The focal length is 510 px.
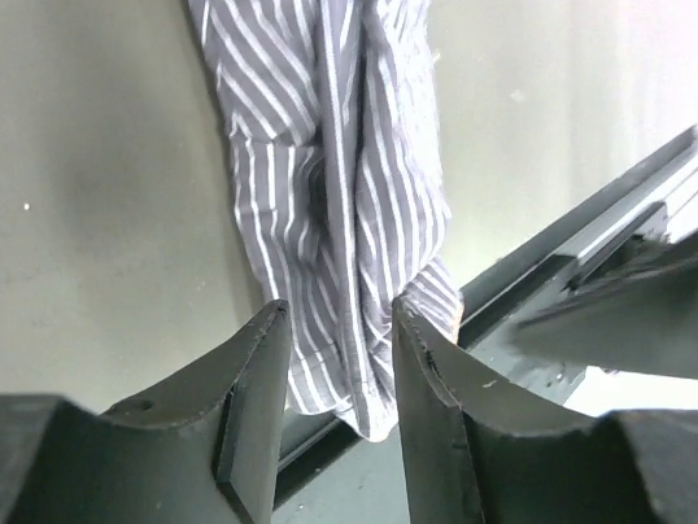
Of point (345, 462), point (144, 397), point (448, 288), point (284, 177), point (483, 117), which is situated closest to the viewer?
point (144, 397)

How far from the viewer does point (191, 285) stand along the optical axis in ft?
0.55

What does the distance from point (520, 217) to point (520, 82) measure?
0.08 meters

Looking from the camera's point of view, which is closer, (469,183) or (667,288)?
(667,288)

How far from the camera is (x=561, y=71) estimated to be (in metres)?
0.32

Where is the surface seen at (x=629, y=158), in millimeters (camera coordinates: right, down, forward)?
(238, -88, 430)

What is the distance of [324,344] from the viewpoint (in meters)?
0.19

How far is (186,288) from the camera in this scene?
0.17 meters

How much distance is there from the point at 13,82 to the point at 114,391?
92 mm

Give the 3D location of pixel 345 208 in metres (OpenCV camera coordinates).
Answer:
(-0.001, -0.017, 0.164)

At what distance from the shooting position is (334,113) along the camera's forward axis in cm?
15.9

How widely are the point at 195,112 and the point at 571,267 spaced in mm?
311

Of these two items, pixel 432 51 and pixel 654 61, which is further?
pixel 654 61

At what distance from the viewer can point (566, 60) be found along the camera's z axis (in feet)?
1.05

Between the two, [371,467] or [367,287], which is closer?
[367,287]

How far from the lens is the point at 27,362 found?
137 millimetres

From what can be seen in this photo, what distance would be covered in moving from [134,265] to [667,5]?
486mm

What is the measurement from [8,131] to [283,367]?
9.2 centimetres

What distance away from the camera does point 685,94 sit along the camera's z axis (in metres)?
0.51

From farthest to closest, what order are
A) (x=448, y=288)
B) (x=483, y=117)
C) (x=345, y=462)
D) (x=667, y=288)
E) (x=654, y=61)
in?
(x=654, y=61), (x=483, y=117), (x=345, y=462), (x=448, y=288), (x=667, y=288)

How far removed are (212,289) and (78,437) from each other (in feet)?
0.46

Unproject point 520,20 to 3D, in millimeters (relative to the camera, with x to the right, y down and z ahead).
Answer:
(95, -133, 276)

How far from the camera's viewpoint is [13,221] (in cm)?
12.8
